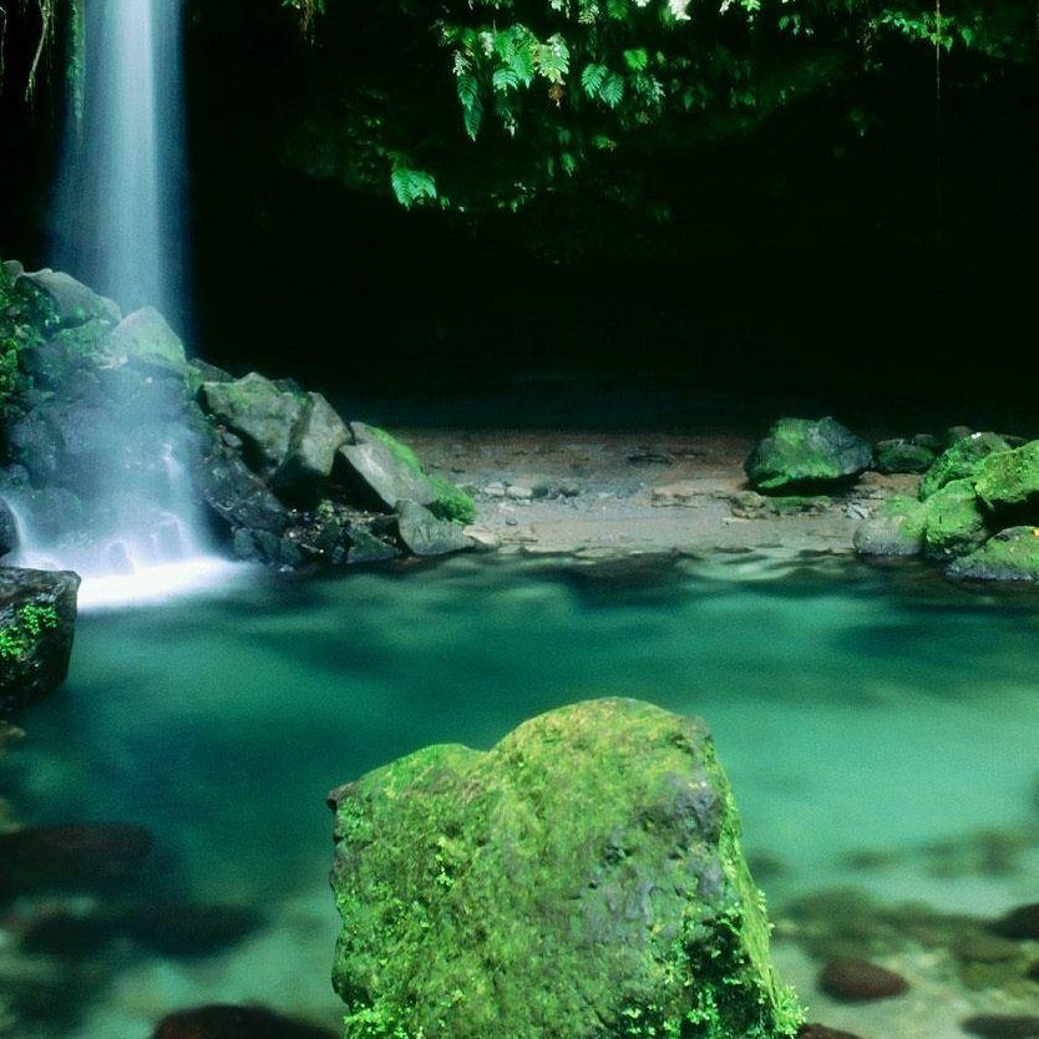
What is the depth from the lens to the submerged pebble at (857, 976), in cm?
395.1
